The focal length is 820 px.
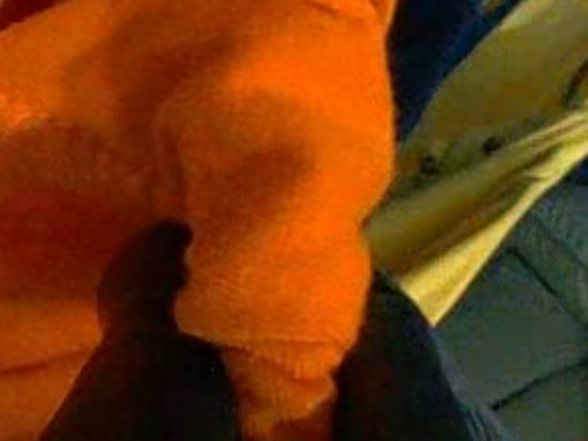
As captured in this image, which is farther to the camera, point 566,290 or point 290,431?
point 566,290

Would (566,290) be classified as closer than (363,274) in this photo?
No

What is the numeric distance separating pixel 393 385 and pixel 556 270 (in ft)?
2.794

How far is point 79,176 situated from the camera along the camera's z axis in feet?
0.300

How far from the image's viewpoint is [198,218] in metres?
0.067

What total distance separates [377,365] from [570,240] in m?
0.861

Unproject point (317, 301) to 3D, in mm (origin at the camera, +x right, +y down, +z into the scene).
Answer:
(2, 6, 64)

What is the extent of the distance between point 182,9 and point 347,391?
36 millimetres

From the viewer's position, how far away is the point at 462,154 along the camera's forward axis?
59.4 cm

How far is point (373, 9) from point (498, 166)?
50.0 centimetres

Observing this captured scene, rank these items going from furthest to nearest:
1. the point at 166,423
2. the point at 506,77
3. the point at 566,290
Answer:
1. the point at 566,290
2. the point at 506,77
3. the point at 166,423

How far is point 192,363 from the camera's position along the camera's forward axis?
2.47 inches

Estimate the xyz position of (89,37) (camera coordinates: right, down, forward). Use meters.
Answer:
(-0.020, -0.018, 0.078)

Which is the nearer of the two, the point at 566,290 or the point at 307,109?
the point at 307,109

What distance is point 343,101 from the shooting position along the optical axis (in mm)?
67

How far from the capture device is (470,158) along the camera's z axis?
58.7 cm

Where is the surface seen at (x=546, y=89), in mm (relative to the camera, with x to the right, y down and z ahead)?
(176, -93, 609)

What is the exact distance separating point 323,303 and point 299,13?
24mm

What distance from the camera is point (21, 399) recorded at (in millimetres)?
102

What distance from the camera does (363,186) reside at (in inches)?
2.64

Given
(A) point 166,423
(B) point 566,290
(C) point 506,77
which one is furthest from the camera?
(B) point 566,290

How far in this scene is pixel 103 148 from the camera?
85 mm

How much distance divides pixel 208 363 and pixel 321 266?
1.2cm
